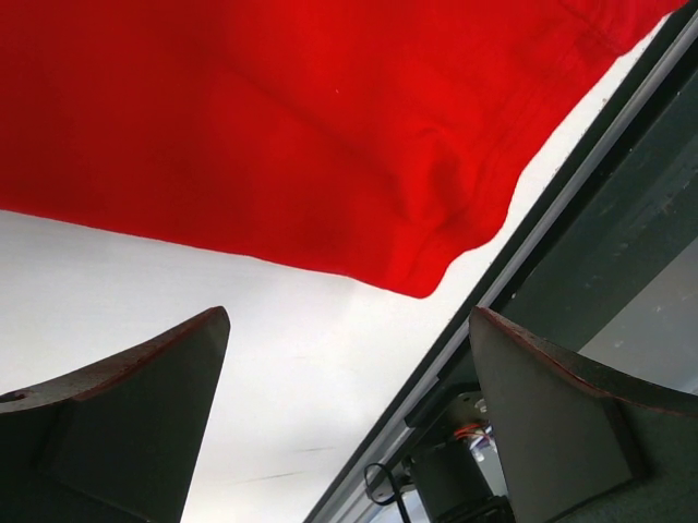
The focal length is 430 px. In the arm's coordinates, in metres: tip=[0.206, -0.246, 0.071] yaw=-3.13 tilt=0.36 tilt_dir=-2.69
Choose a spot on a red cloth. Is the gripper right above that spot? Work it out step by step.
Red cloth: pixel (354, 138)
Going straight down, the gripper lands at: (309, 230)
Error right in the picture ≈ 0.020 m
Error up in the picture ≈ 0.041 m
Picture right, in the arm's axes = (cos(yaw), sin(yaw)) = (cos(-3.13), sin(-3.13)) = (-1.000, -0.012)
Picture up, in the arm's axes = (-sin(yaw), cos(yaw)) = (0.012, -1.000)
Move = error right × picture right + error up × picture up = 0.020 × (-1.000, -0.012) + 0.041 × (0.012, -1.000) = (-0.020, -0.041) m
Goal = tip + move = (0.206, -0.246) + (-0.020, -0.041) = (0.186, -0.287) m
Length of the move = √((-0.020)² + (-0.041)²) = 0.046 m
Lined up (within 0.02 m)? 0.046 ≥ 0.02, so no
